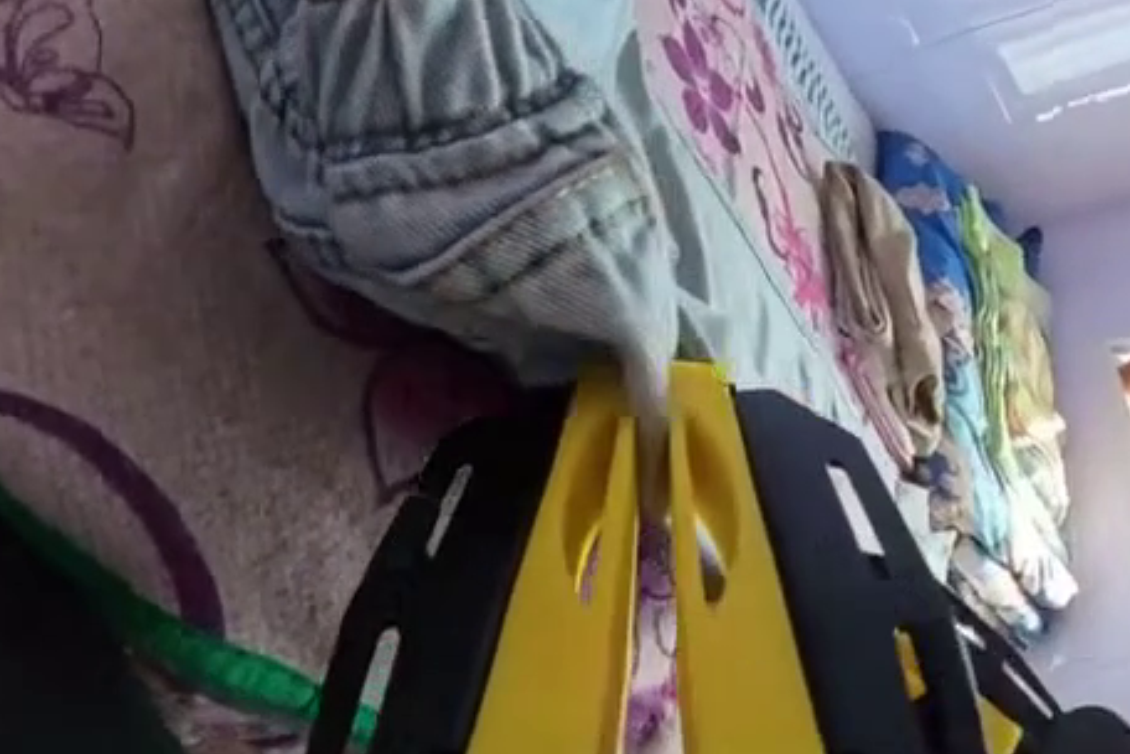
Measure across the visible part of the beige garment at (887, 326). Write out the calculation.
True size ≈ 72.3 cm
Edge pixels: (846, 162), (919, 453)
Size in pixels = √((919 − 846)² + (453 − 162)²) = 300 px
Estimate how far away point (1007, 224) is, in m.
3.13
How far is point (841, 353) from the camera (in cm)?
135.0
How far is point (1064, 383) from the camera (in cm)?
258.0
